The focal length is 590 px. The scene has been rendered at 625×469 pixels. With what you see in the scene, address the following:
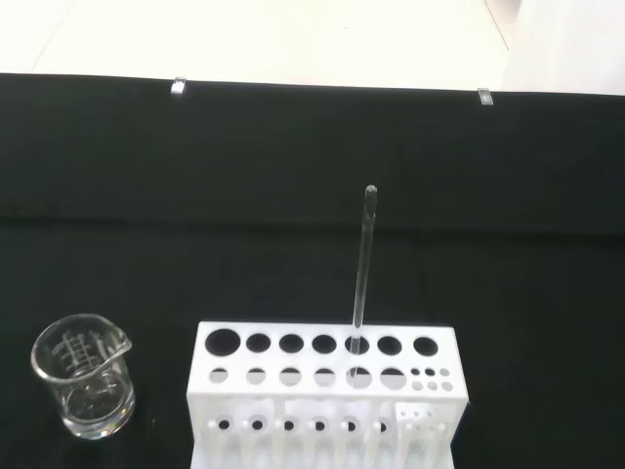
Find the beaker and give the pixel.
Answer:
[83, 375]

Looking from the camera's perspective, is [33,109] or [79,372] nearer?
[79,372]

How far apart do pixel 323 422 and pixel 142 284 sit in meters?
0.26

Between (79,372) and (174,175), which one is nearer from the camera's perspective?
(79,372)

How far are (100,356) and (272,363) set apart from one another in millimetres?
168

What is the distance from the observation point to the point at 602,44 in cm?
123.8

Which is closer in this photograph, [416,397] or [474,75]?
[416,397]

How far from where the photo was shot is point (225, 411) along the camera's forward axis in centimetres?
50.8

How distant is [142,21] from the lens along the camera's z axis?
94.59 inches

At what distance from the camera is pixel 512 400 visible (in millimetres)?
585

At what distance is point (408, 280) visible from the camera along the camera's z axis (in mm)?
687

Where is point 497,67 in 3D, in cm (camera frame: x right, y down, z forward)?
(69.0, -63.5, 227.8)

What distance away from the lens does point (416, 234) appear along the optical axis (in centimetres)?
74.4

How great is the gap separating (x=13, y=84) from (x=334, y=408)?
744mm

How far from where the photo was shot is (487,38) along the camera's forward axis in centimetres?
244.4

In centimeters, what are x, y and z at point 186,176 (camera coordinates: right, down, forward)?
(-17.3, -7.9, 80.1)

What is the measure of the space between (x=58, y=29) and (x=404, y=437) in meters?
2.29

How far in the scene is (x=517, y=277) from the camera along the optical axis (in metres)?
0.70
